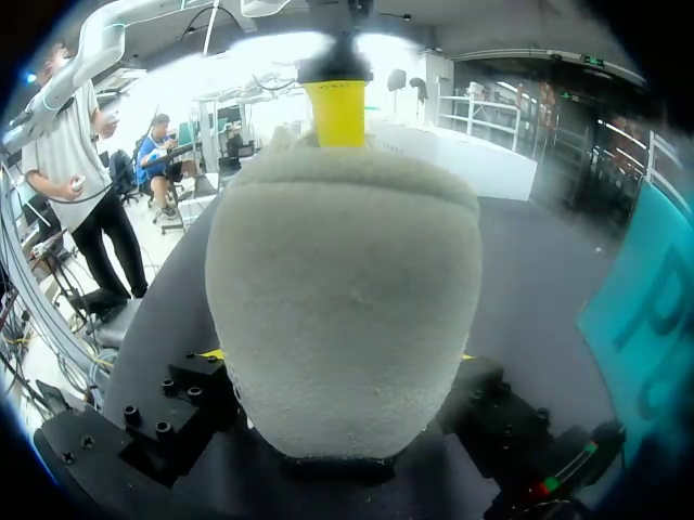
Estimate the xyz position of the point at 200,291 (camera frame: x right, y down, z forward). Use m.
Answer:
(-0.121, 0.026, 0.170)

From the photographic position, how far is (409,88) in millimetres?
3377

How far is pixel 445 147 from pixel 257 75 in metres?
1.43

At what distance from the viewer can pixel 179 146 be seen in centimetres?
156.1

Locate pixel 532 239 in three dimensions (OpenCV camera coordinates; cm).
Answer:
(28.5, -3.2, 24.8)

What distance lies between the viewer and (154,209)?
2368mm

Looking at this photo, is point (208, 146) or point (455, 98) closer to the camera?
point (208, 146)

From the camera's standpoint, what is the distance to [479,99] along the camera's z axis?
101.36 inches

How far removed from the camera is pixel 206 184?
1.62 metres

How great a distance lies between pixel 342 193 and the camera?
0.138 ft

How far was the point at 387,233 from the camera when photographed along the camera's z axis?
0.04 m

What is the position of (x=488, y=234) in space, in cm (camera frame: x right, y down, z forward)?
(19.2, -3.5, 25.1)

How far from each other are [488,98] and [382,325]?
14.831ft

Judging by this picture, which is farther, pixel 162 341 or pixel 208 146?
pixel 208 146

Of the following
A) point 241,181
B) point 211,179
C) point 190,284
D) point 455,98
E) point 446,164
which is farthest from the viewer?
point 455,98

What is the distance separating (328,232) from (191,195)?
2147mm

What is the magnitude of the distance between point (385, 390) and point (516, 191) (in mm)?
520

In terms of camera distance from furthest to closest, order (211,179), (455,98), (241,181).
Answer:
(455,98), (211,179), (241,181)

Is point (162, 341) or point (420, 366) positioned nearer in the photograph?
point (420, 366)

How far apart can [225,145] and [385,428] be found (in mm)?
4174

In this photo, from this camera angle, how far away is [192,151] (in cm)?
165.5

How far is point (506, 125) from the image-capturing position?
2.52 m

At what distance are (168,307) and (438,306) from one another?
20.2 cm
